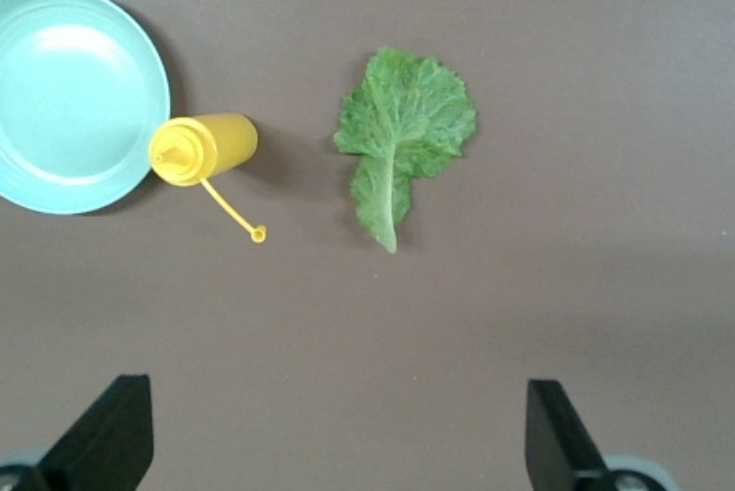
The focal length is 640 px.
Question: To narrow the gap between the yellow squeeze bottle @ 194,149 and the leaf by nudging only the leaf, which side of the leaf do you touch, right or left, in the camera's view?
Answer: Right.

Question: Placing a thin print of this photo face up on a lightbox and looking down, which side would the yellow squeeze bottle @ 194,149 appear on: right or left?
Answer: Left.

